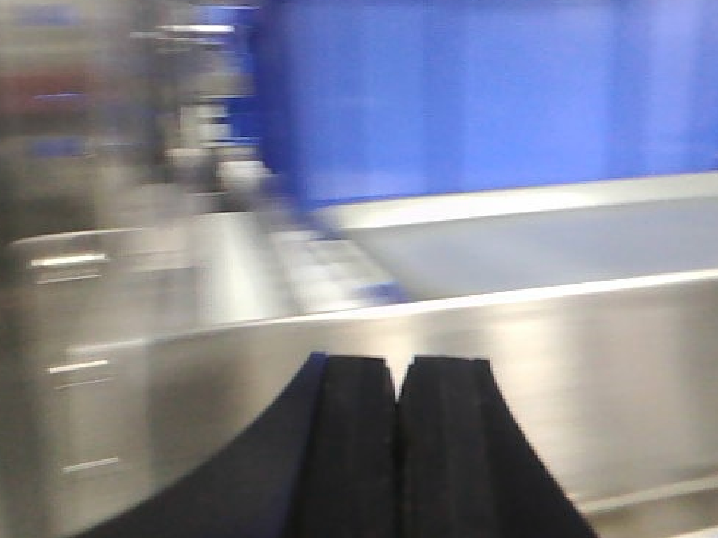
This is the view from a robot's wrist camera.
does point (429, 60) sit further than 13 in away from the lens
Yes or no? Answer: yes
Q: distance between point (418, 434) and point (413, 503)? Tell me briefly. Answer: ~0.5 in
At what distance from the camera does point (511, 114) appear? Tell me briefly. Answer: Estimated at 18.9 in.
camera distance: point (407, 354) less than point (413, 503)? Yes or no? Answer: no
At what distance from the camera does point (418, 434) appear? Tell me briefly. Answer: About 3.6 in.
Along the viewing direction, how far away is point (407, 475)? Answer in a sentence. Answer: The camera is 3.3 in from point (407, 475).
